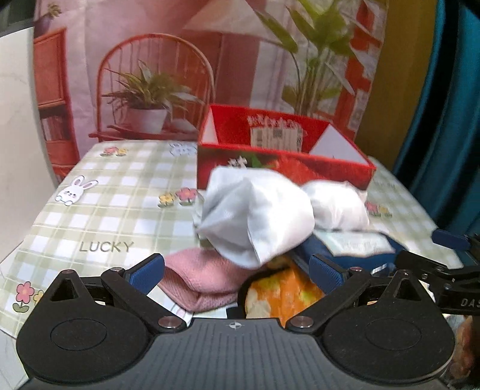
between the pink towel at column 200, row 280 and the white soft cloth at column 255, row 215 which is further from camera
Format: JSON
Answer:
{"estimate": "pink towel"}
